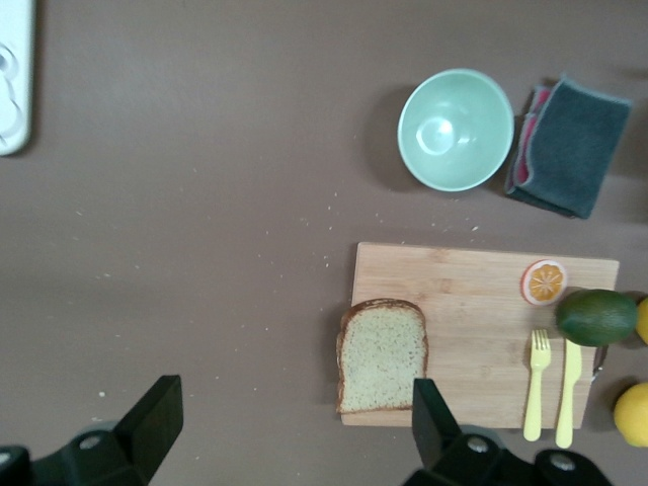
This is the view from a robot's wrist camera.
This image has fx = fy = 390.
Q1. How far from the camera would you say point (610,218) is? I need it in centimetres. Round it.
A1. 48 cm

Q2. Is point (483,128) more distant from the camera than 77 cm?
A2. no

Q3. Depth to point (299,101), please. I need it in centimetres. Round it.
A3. 43 cm

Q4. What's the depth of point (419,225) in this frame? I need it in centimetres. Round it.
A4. 47 cm

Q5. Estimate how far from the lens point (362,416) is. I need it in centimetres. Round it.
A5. 50 cm

